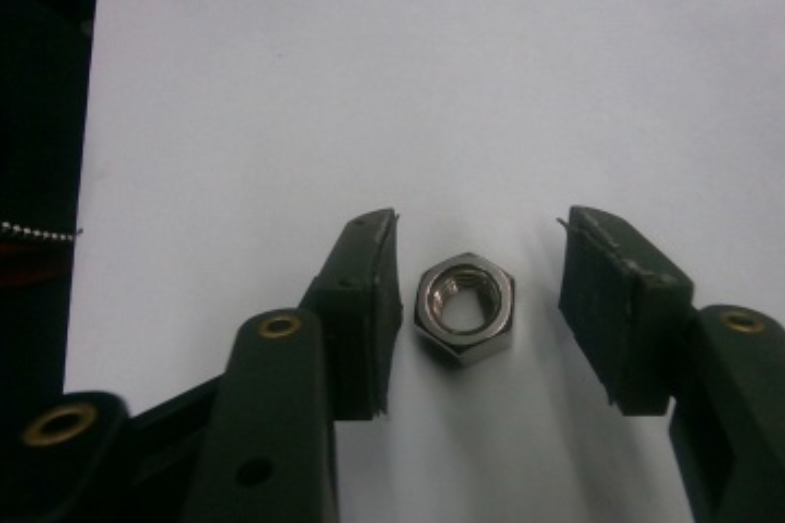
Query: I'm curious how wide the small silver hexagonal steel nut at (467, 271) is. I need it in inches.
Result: 0.8 inches
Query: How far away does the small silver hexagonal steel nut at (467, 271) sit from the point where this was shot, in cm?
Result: 10.4 centimetres
